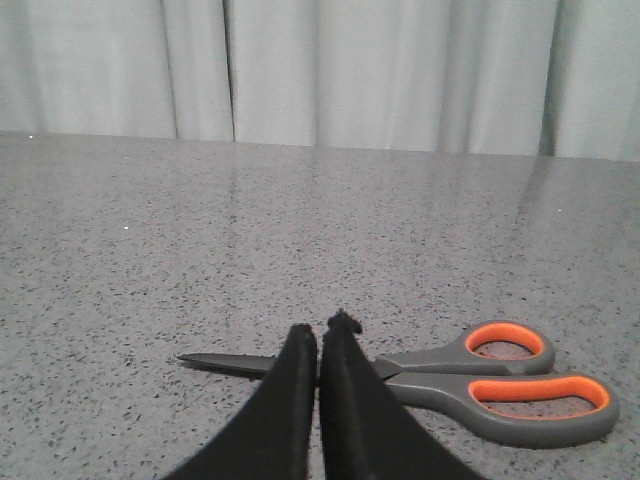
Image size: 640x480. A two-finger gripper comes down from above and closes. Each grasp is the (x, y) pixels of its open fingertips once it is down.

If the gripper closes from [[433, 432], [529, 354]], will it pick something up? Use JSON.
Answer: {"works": false, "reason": "finger_hits_object"}

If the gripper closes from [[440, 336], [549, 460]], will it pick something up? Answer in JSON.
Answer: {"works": true}

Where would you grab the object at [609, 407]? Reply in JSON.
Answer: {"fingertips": [[450, 333], [605, 454]]}

